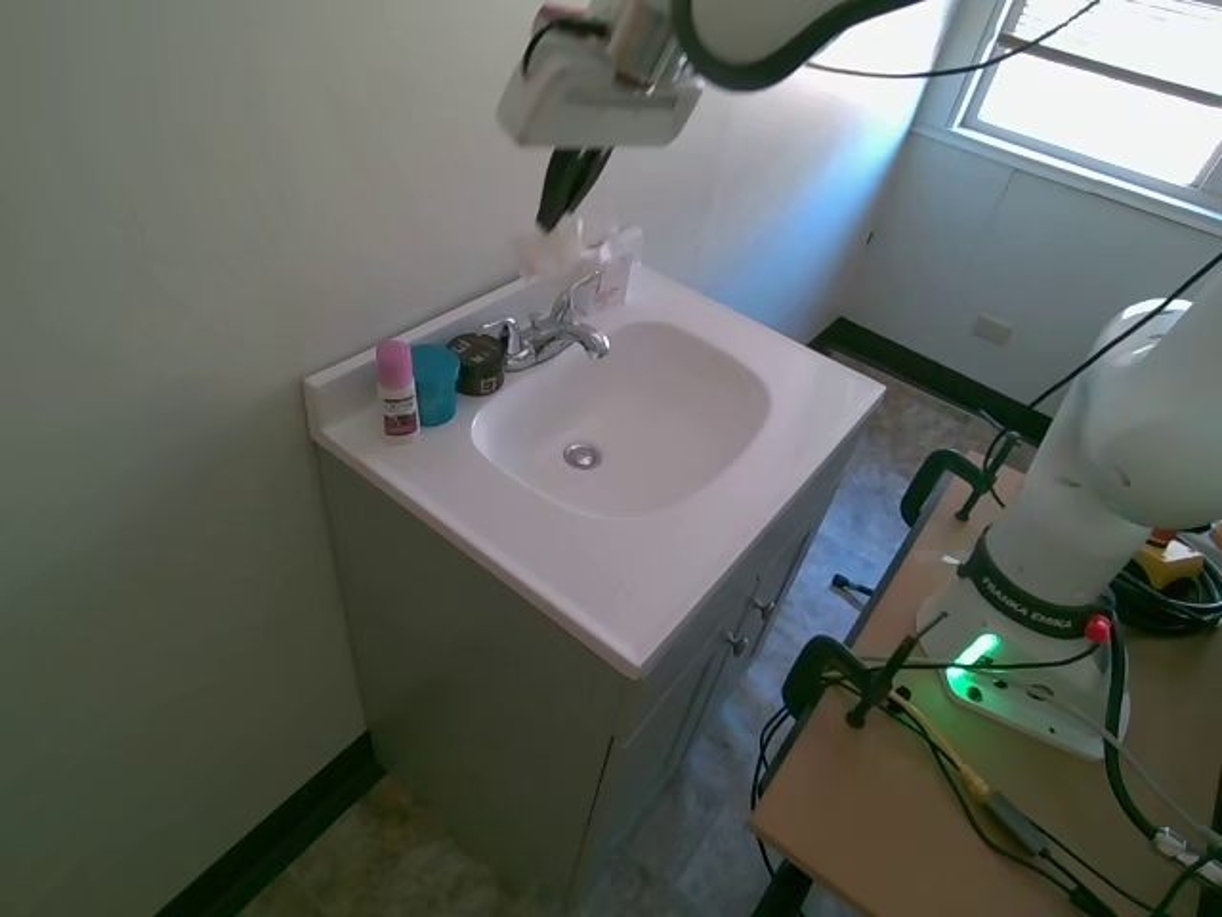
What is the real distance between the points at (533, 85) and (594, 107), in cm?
6.6
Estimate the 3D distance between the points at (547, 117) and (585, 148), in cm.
7.6
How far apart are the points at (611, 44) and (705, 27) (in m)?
0.136
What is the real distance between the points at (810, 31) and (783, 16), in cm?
1.9
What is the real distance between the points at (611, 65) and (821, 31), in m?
0.193
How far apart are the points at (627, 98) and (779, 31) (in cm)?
20.6
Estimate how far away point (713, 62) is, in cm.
48.4
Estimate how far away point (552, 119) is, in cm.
59.9
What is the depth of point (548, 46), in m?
0.556
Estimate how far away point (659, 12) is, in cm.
55.7
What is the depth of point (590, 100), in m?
0.608
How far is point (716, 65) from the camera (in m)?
0.485
